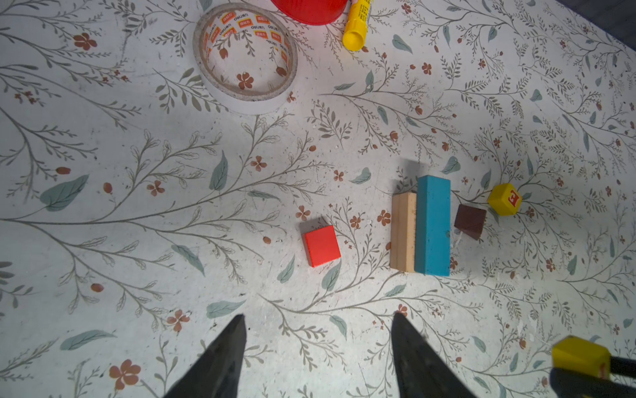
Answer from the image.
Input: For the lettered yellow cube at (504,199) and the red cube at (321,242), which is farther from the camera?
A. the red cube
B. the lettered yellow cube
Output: B.
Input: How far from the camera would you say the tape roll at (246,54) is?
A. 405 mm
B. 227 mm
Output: B.
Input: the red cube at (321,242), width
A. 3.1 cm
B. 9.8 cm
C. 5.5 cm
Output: A.
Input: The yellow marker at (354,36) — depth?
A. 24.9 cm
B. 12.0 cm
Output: A.
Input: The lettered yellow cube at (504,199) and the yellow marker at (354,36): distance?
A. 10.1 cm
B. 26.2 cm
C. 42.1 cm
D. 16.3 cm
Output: B.
